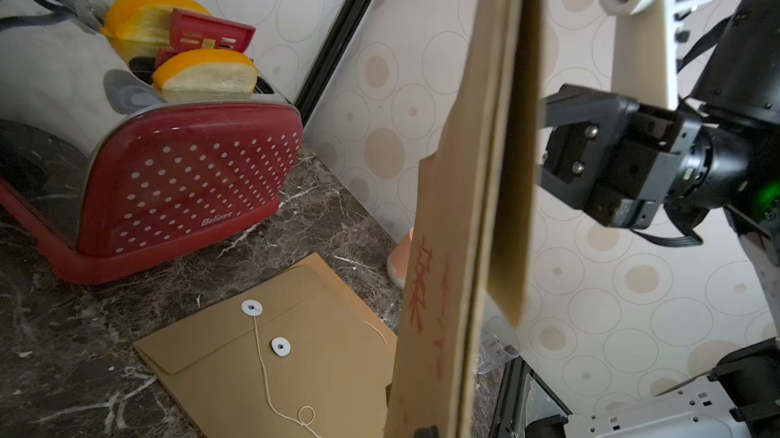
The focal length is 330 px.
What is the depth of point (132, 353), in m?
0.327
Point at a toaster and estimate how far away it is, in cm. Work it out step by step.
Pixel: (130, 173)
Edge pixels: (73, 282), (155, 52)
Size in the image = sqrt((155 - 73)^2 + (282 - 52)^2) = 244 px
Real size: about 21.6 cm
Depth = focal length * real size / size in the image = 330 * 21.6 / 244 = 29.2 cm
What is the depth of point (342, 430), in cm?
41.1
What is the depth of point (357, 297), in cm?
56.2
